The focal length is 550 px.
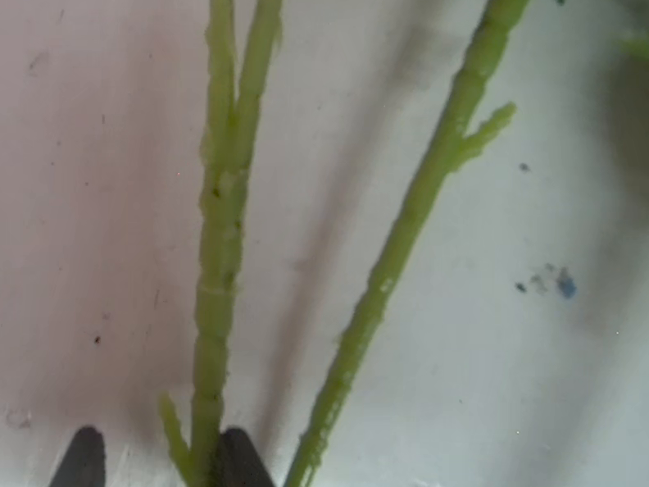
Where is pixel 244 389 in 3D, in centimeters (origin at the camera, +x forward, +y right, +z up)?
(11.7, -1.7, -2.7)

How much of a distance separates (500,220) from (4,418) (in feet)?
0.349

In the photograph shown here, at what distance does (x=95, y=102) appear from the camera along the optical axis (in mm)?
96

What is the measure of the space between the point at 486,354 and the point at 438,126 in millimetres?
45

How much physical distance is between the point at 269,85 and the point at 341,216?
29 mm

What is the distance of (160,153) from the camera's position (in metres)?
0.102

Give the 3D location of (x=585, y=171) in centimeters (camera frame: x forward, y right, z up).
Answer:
(13.2, 5.0, 1.5)

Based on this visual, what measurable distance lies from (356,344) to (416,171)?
3.5 cm

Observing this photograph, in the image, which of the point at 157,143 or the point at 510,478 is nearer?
the point at 157,143

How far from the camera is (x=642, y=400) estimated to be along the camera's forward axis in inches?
5.76

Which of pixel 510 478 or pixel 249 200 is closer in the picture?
pixel 249 200

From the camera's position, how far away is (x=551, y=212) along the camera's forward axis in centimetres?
13.1

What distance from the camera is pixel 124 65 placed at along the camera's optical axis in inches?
3.80

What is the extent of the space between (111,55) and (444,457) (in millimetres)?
103

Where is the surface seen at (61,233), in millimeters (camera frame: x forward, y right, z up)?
(98, -50, 1)

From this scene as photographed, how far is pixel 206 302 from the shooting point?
0.111 m

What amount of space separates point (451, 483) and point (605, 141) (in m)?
0.073

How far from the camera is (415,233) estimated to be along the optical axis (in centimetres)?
12.3

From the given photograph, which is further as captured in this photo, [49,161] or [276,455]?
[276,455]

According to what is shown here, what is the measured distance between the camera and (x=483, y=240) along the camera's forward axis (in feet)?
0.419

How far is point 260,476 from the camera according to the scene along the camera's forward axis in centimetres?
8.8
